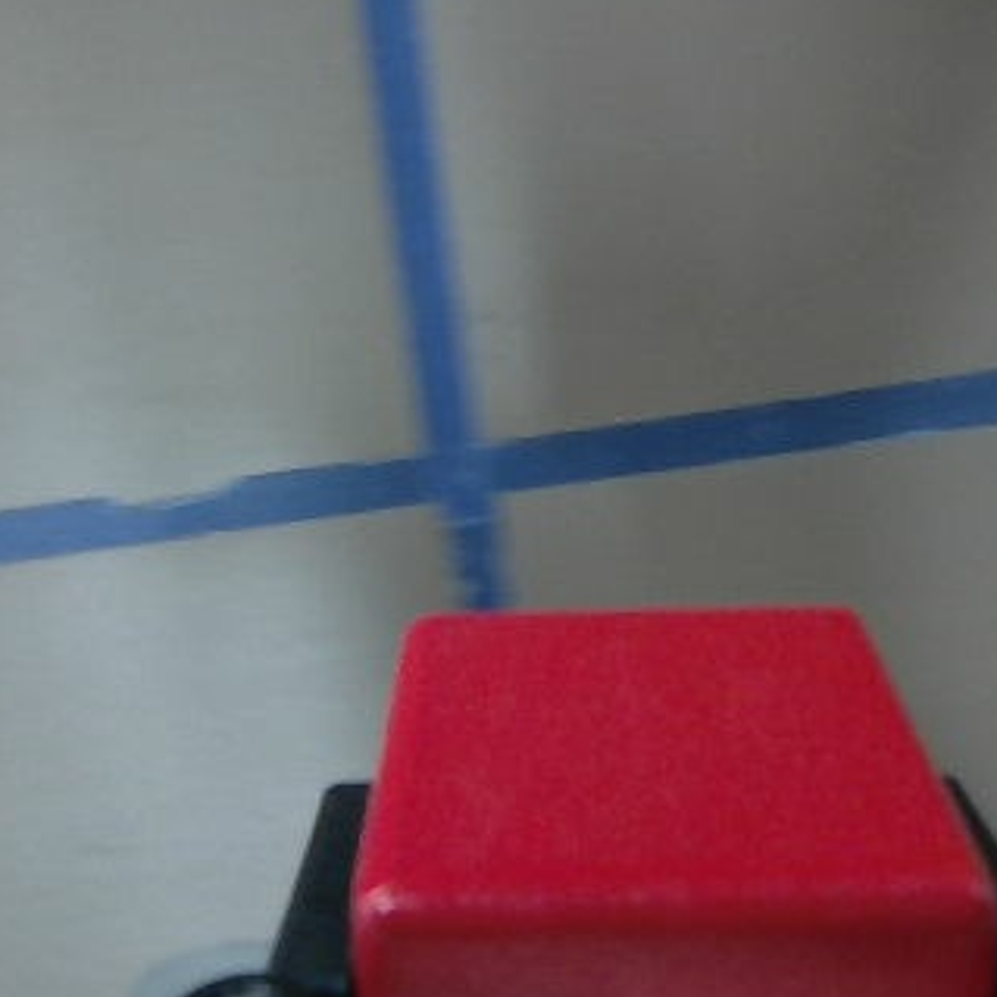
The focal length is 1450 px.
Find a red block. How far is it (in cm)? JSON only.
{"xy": [673, 851], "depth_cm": 11.3}
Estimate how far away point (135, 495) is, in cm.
26.5
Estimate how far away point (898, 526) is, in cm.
26.3
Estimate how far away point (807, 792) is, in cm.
12.0
